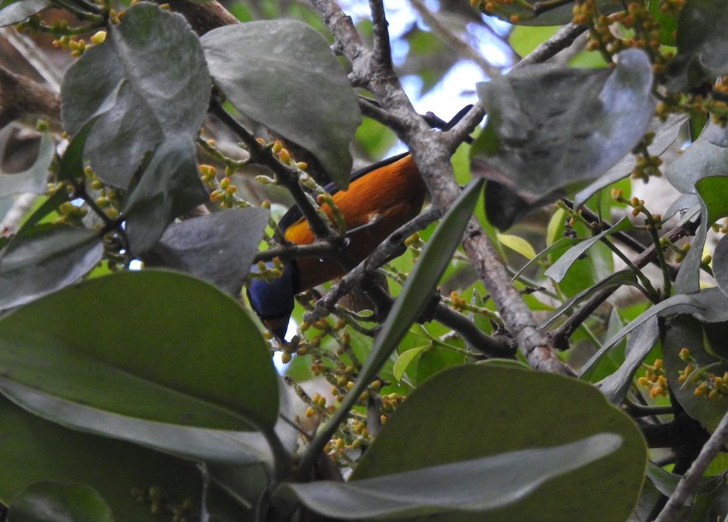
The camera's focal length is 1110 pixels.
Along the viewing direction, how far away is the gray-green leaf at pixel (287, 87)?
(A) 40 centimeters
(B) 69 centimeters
(A)

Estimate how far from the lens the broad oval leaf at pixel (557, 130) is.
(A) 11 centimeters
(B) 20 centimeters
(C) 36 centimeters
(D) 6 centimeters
(C)

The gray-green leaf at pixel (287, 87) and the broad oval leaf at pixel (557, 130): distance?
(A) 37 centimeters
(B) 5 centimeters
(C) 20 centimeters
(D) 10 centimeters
(D)

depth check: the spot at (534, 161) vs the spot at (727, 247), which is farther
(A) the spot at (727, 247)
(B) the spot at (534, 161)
(A)

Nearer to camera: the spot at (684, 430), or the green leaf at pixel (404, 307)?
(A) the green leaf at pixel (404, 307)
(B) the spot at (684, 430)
(A)

